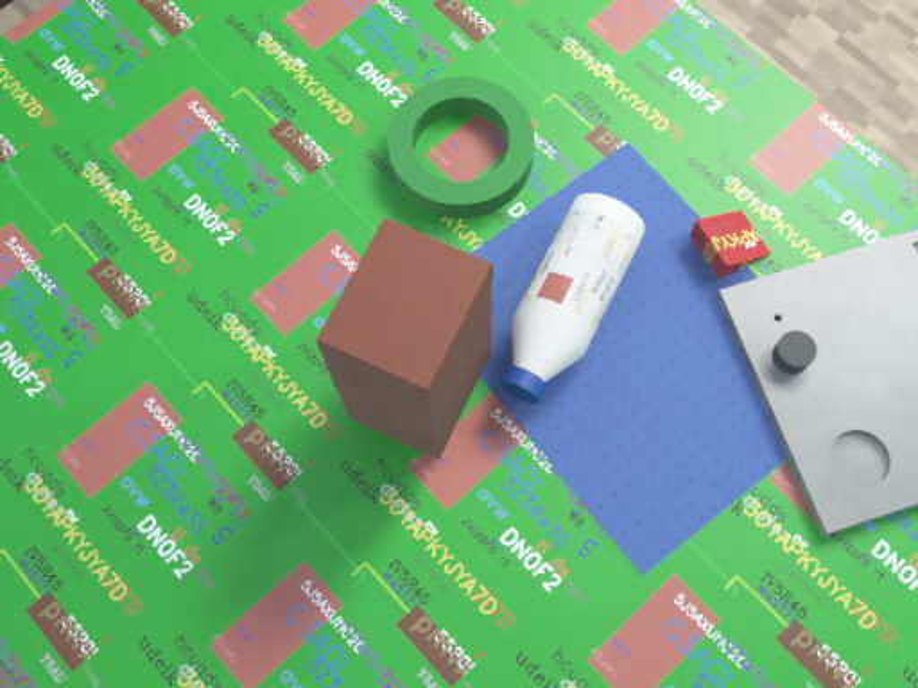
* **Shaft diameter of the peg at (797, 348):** 1.1 inches
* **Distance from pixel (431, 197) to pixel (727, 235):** 8.8 inches
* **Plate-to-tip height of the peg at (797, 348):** 0.7 inches
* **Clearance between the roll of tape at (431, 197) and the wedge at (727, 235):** 5.2 inches
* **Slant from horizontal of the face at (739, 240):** 29 deg
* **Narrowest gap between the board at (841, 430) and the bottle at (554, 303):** 2.7 inches
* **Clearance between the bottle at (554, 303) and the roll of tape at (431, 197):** 1.8 inches
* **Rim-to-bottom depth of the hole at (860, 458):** 0.3 inches
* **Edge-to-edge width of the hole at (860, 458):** 1.6 inches
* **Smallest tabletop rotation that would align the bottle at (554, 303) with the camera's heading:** 31 deg
